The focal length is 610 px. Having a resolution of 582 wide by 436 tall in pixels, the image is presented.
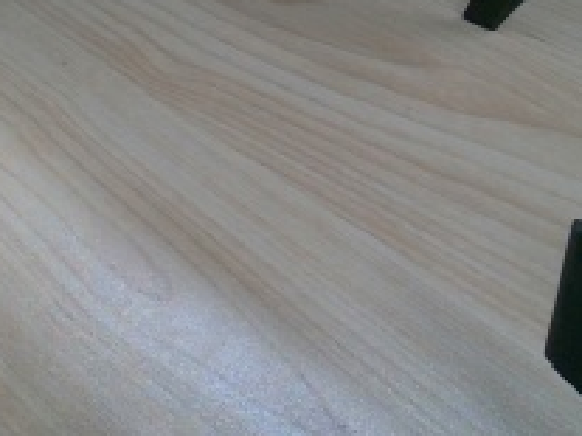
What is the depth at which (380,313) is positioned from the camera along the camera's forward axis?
0.110m

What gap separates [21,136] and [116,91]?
0.025 m

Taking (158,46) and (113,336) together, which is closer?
(113,336)

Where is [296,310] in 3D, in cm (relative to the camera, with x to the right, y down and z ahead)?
(0.1, 1.6, 10.7)

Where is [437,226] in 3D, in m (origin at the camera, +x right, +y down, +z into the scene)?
(0.028, 0.002, 0.127)

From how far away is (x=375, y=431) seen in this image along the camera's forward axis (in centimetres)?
9.6

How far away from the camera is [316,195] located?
12.6cm

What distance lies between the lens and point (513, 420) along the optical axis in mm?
102

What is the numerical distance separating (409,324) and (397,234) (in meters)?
0.020

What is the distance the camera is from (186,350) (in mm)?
98

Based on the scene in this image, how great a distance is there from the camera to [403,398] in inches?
3.97

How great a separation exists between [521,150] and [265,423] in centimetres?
9.1

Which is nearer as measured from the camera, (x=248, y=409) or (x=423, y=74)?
(x=248, y=409)

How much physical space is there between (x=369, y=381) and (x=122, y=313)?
0.041 meters

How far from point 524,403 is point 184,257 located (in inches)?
2.38

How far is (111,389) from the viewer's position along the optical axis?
9.1 centimetres

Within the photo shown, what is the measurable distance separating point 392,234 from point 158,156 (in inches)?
1.94

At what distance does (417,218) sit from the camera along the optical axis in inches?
5.00

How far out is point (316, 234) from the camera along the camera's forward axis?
0.119 m

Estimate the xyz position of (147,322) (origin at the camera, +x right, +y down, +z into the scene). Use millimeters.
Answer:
(-24, 17, 99)
